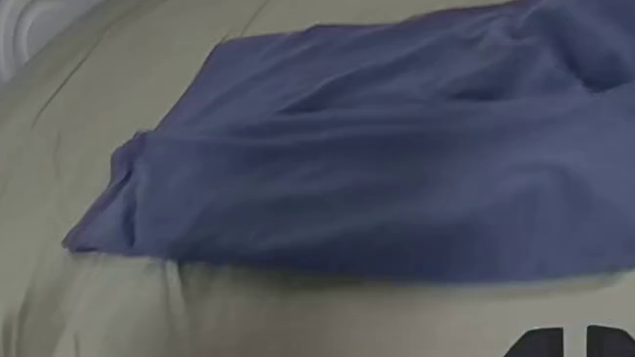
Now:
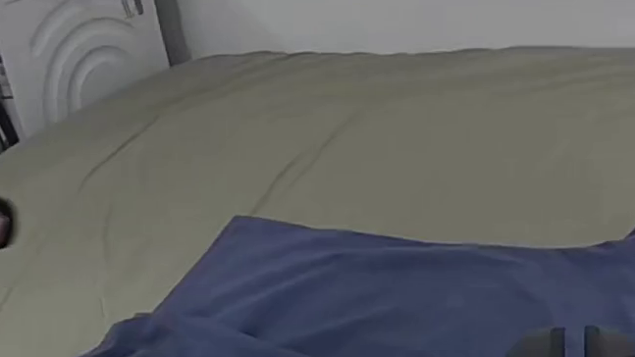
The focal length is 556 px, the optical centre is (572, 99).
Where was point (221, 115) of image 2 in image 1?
[156, 20]
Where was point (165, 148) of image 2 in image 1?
[106, 65]
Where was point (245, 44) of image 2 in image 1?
out of view
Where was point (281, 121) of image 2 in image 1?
[212, 8]
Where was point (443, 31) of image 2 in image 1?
out of view
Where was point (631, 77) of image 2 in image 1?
out of view
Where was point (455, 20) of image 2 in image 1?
out of view
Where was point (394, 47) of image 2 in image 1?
out of view
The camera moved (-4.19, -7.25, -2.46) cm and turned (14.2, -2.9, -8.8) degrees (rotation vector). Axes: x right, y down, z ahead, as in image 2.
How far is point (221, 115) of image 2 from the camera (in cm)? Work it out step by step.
Match in image 1: (156, 20)
Lens distortion: too large to triangulate
Depth ~ 91.5 cm
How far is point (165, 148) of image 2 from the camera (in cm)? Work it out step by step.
Match in image 1: (106, 65)
Lens distortion: too large to triangulate
Depth ~ 78.5 cm
